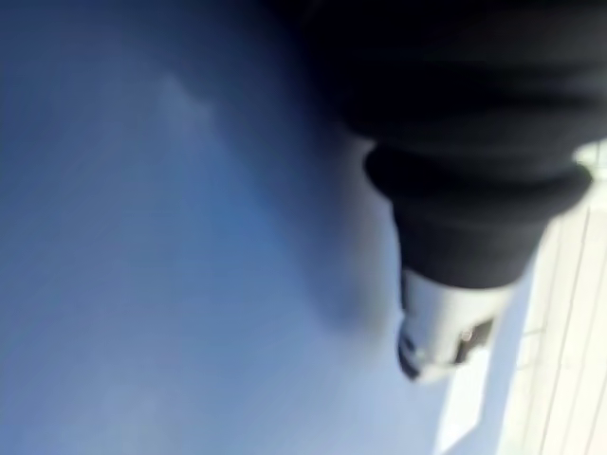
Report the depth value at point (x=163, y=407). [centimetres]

~9.8 cm.

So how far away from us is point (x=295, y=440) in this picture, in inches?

~5.3 in.

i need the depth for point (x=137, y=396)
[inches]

~3.7 in.

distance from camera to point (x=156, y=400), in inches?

~3.8 in.

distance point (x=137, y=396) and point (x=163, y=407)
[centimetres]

~1.0 cm.

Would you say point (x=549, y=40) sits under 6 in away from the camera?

Yes.

